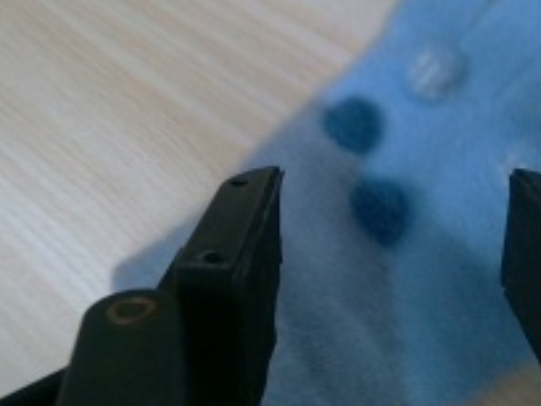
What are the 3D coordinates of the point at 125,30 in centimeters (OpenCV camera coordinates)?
(-3.7, -4.5, 15.1)

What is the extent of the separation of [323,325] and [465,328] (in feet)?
0.103

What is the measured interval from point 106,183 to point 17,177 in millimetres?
25

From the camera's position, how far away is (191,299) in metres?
0.074

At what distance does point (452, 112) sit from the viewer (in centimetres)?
12.7

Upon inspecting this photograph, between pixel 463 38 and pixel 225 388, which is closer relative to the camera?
pixel 225 388

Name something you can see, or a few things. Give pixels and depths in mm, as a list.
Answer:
- dotted blue glove (492,156): 124 mm

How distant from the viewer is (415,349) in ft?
0.411

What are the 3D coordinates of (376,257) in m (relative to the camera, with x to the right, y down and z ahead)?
(0.024, 0.012, 0.130)

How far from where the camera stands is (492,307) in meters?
0.122

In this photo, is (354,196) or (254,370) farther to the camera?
(354,196)

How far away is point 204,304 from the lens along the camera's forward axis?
74 millimetres

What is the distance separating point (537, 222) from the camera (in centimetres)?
8.4

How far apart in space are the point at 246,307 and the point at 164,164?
0.249ft

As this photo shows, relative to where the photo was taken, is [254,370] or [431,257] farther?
[431,257]

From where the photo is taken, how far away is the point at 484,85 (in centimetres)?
12.5

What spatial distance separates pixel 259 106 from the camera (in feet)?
0.458

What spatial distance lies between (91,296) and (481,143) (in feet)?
0.326
